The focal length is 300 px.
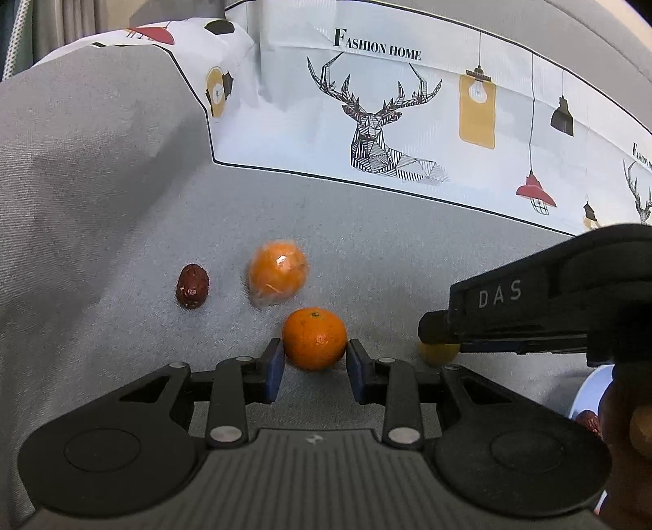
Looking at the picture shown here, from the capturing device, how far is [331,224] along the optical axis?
26.4 cm

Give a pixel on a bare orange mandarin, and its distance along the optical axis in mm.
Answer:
(315, 338), 146 mm

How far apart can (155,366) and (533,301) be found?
0.188m

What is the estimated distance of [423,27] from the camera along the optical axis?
0.303m

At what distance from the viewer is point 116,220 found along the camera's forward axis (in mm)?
178

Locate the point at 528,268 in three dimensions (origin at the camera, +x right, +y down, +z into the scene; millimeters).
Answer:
(56, -1, 66)

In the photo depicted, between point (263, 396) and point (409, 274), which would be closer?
point (263, 396)

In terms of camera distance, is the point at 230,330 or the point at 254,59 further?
the point at 254,59

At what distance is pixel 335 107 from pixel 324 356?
345 millimetres

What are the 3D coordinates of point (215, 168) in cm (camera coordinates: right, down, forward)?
(-10.6, -11.2, 29.5)

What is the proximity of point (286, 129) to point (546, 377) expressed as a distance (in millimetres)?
389

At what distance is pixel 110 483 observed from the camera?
37mm

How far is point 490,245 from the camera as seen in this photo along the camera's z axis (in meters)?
0.269

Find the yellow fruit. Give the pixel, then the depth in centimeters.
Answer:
[438, 354], 16.7 centimeters

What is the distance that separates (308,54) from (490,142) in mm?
282

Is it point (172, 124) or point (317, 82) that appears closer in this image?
point (172, 124)

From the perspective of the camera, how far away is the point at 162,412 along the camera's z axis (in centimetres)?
6.4

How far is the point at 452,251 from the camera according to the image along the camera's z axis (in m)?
0.256

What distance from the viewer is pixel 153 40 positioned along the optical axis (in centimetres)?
20.7

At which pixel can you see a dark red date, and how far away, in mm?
(192,286), 188 mm
